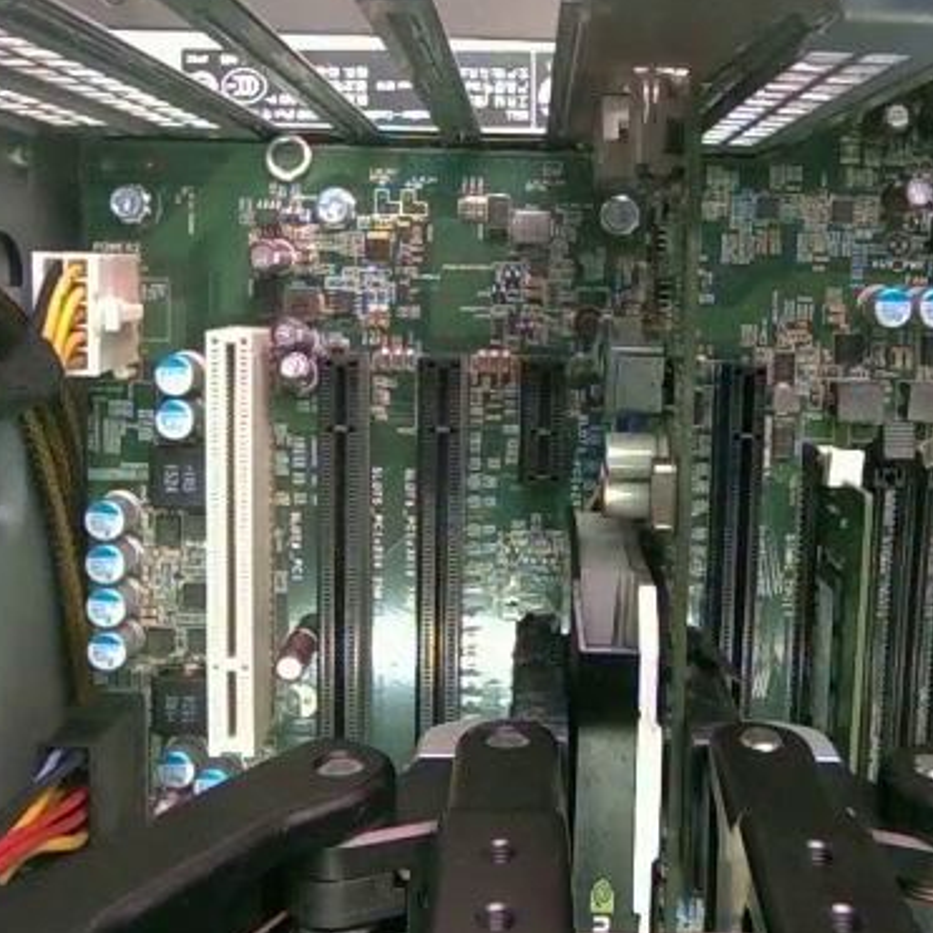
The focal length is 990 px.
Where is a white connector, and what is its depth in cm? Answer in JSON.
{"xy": [237, 350], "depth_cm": 19.3}
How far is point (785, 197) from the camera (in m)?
0.21
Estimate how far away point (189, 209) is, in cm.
20.2
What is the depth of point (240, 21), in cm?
11.1
